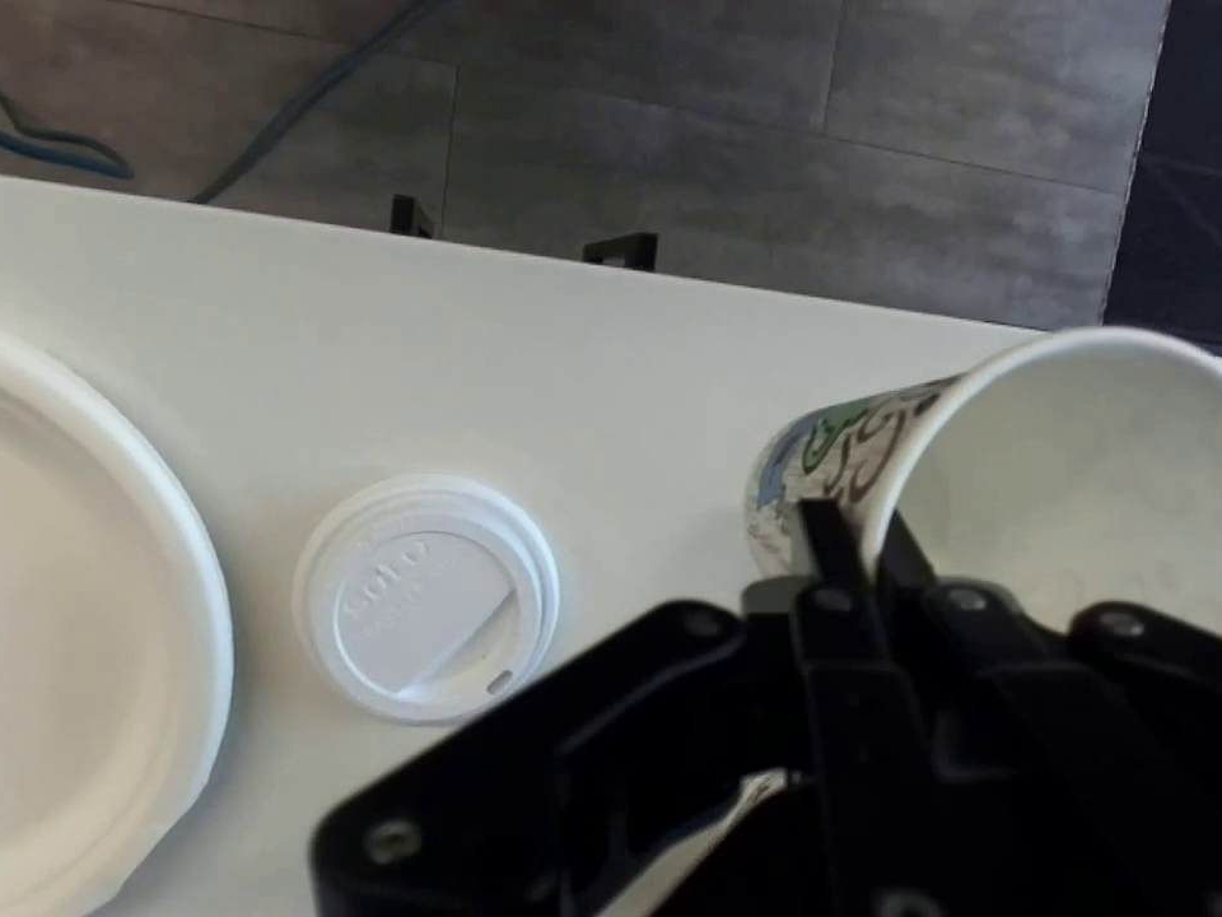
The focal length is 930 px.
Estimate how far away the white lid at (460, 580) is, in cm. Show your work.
Physical size ~ 8.7 cm
Opposite edges: (313, 660), (541, 536)
Size in pixels = sqrt((541 - 313)**2 + (660 - 536)**2) = 260 px
Distance = focal length * physical size / size in pixels = 930 * 8.7 / 260 = 31.1 cm
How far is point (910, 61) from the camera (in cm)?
117.5
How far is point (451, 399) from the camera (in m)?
0.325
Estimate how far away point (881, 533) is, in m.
0.152
